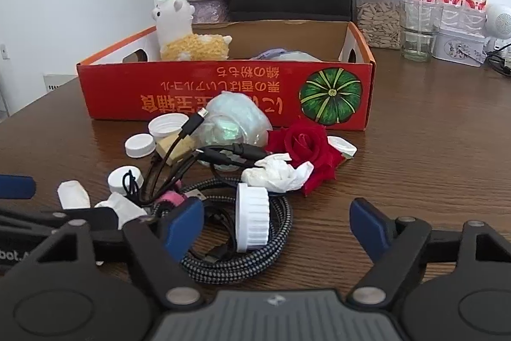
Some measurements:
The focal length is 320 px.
1. After spinning the image a half circle, would the seed jar at (x=379, y=16) lie right or left of centre?
Left.
2. From the camera's view, is the claim 'the white cap at (x=252, y=218) is not left of the seed jar at (x=379, y=16)' mistaken?
Yes.
3. Which way should the red cardboard box at (x=115, y=97) be pushed to move it toward the nearest side edge of the photo, right or left?
Left.
4. To bring the camera into contact with one of the white cap at (x=252, y=218) or the seed jar at (x=379, y=16), which needs more travel?
The seed jar.
